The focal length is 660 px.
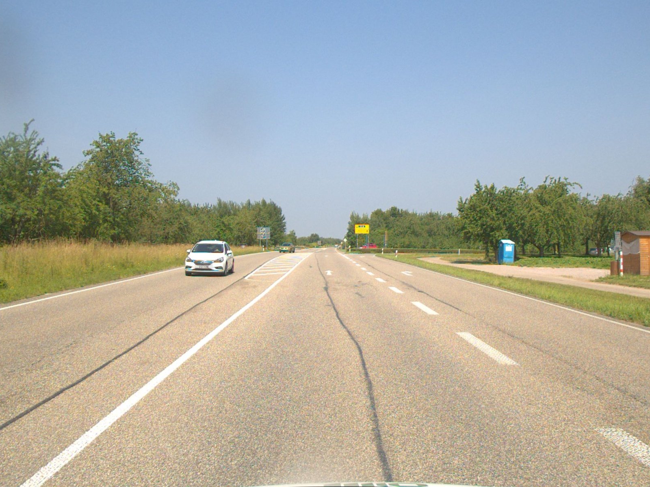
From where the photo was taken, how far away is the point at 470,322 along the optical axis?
12.7 metres

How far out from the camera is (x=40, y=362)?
27.3 ft

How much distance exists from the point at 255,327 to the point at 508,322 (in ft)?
16.0

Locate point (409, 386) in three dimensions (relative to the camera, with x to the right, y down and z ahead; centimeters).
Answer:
(90, 145, 694)

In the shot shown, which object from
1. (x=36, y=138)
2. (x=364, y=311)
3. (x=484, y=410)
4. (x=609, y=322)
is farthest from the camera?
(x=36, y=138)

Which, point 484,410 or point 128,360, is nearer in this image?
point 484,410

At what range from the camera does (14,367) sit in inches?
315

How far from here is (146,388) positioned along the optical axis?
6781 mm

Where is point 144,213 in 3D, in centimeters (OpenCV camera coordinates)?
(-1694, -268, 6189)

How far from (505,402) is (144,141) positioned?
5789 centimetres

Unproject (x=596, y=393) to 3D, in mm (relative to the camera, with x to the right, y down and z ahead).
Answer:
(2792, 1463, 6670)

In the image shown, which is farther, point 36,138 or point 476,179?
point 476,179

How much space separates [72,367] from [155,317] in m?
5.19

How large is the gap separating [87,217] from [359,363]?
149ft

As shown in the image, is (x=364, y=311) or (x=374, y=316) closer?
(x=374, y=316)

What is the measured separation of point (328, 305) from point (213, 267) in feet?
46.3

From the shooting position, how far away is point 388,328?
11637 mm

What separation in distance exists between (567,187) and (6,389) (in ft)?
218

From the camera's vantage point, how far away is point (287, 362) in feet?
27.8

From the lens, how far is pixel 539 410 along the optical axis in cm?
605

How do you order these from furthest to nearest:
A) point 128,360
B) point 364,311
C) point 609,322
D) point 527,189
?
point 527,189, point 364,311, point 609,322, point 128,360

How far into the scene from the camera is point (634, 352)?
9.27 metres

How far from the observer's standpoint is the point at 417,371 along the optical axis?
783cm
